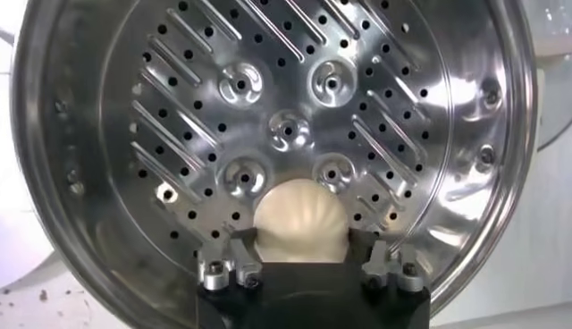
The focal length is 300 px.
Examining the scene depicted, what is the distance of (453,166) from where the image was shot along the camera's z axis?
9.62 inches

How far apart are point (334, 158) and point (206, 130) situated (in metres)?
0.106

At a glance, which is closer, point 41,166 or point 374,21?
point 41,166

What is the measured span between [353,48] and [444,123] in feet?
0.330

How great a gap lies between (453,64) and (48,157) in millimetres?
284

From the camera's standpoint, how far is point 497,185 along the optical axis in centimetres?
20.2

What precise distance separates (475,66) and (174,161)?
236mm

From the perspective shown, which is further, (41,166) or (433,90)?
(433,90)

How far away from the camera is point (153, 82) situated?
21.5cm

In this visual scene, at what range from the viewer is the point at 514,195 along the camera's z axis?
197mm

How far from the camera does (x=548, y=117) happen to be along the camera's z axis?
437 mm

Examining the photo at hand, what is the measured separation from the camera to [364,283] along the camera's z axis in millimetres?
149

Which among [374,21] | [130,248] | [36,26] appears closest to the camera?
[36,26]

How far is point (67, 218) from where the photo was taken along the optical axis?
6.49 inches

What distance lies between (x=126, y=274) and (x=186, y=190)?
0.072 m

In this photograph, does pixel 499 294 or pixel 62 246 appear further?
pixel 499 294

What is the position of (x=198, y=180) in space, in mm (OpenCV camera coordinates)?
(-71, 10, 234)

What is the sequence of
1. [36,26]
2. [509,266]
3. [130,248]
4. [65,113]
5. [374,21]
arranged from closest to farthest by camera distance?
[36,26]
[65,113]
[130,248]
[374,21]
[509,266]

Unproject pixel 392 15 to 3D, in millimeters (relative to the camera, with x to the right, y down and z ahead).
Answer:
(81, -119, 231)

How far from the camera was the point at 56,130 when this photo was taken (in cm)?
16.6

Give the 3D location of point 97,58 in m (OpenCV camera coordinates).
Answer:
(-0.124, -0.071, 0.190)

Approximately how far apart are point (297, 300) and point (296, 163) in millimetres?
126

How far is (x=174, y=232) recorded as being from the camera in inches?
9.45
